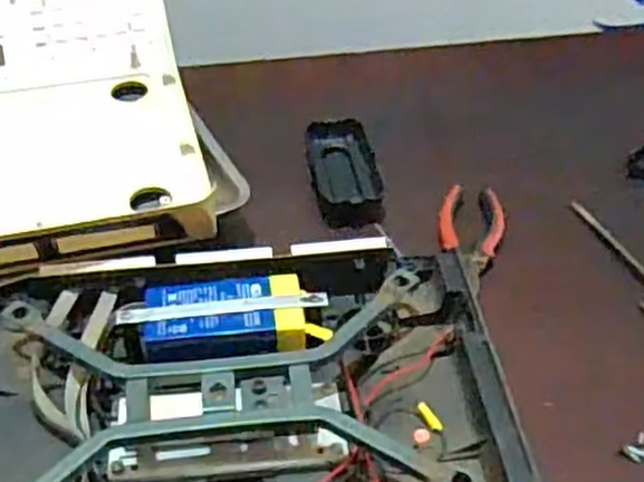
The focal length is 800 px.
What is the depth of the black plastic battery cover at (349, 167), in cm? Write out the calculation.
Endpoints: (330, 120), (358, 228)
True size ≈ 9.4 cm
Size in pixels = sqrt((358 - 330)^2 + (228 - 120)^2) = 112 px
Distance = focal length * true size / size in pixels = 800 * 9.4 / 112 = 67.1 cm
